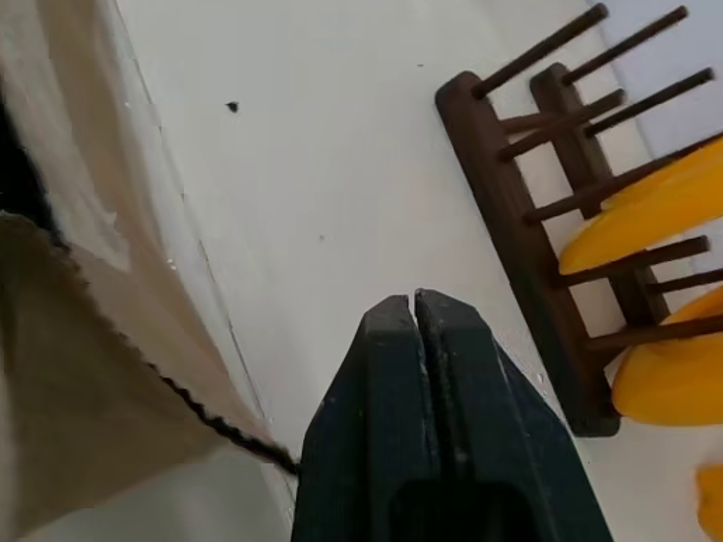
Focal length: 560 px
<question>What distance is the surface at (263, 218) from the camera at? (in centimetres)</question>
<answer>Approx. 23 cm.</answer>
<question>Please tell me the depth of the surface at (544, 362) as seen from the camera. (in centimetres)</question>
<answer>Approx. 31 cm.</answer>
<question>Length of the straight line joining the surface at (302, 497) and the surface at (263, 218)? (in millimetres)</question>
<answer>Approx. 174 mm.</answer>
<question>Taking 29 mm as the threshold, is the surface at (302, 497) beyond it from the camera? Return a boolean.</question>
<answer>True</answer>
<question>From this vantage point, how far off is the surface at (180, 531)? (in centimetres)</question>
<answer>Approx. 17 cm.</answer>
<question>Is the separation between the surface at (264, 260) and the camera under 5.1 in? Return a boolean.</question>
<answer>False</answer>
